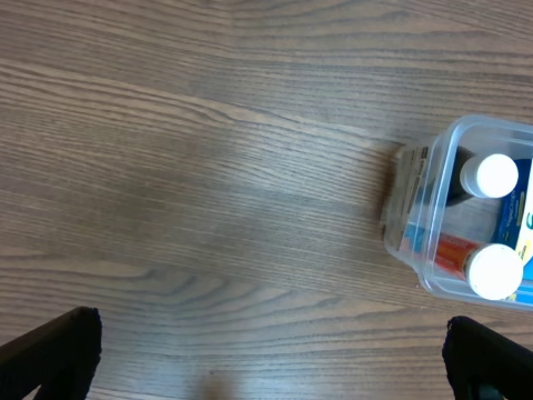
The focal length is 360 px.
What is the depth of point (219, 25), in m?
0.321
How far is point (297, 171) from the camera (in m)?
0.339
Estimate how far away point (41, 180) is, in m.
0.313
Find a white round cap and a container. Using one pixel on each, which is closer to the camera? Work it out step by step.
White round cap: at (495, 267), depth ≈ 21.5 cm
Container: at (416, 220), depth ≈ 27.5 cm
Comparison: 21.5 < 27.5
Answer: white round cap
